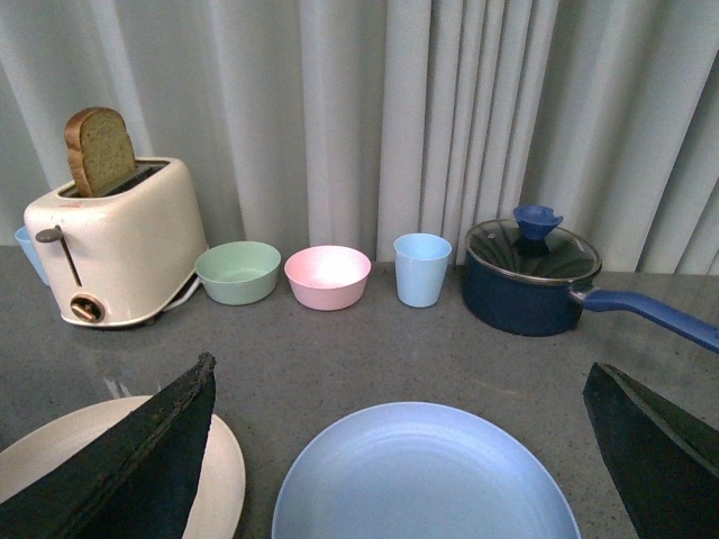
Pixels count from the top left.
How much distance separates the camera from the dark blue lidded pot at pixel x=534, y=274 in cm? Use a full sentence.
The picture puts the dark blue lidded pot at pixel x=534, y=274 at a depth of 52.8 centimetres.

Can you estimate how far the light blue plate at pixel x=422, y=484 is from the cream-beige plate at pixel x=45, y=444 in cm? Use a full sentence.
The actual distance between the cream-beige plate at pixel x=45, y=444 and the light blue plate at pixel x=422, y=484 is close to 32.7 centimetres.

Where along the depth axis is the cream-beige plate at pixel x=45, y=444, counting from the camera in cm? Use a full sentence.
The cream-beige plate at pixel x=45, y=444 appears at a camera distance of 38.4 centimetres.

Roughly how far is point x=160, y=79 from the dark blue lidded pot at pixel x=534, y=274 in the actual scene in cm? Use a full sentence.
Taking depth into account, point x=160, y=79 and the dark blue lidded pot at pixel x=534, y=274 are 55.9 centimetres apart.

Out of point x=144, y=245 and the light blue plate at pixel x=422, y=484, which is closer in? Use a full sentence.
Between point x=144, y=245 and the light blue plate at pixel x=422, y=484, the one closer to the camera is the light blue plate at pixel x=422, y=484.

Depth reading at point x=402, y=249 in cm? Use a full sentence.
The camera is separated from point x=402, y=249 by 62.8 centimetres.

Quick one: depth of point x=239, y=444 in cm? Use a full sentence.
Point x=239, y=444 has a depth from the camera of 41.6 centimetres.

